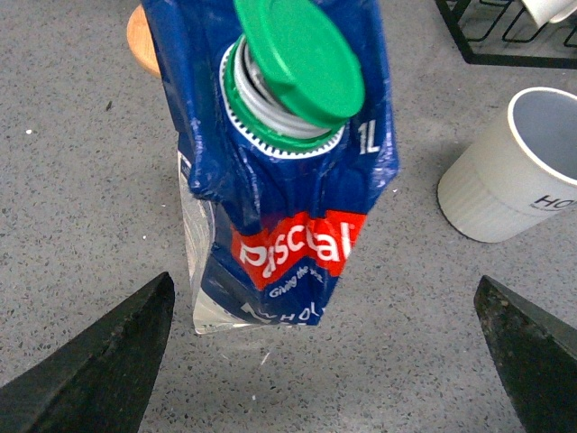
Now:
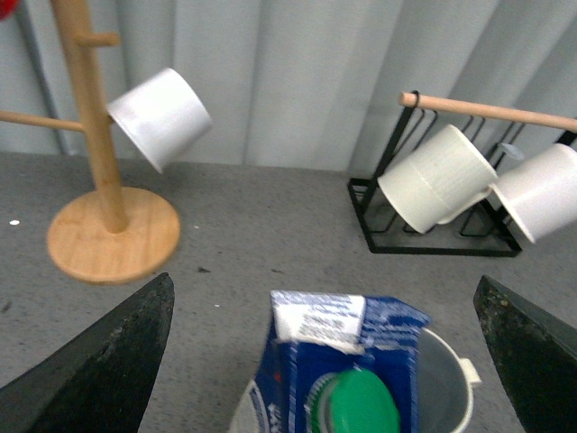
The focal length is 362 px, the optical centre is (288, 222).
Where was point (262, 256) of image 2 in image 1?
hidden
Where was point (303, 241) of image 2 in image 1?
[393, 50]
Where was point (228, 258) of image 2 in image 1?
hidden
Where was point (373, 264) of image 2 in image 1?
[470, 74]
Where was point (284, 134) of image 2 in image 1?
out of view
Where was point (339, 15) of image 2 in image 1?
out of view
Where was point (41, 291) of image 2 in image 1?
[138, 92]
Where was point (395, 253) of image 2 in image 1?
[492, 63]
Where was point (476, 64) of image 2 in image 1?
out of view
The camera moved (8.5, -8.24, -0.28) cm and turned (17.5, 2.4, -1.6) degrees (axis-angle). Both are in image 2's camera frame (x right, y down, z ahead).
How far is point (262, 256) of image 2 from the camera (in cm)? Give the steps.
Same point in image 1: hidden, so can't triangulate
Depth ≈ 41.4 cm
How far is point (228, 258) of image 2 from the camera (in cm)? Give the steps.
Same point in image 1: hidden, so can't triangulate
Depth ≈ 40.1 cm
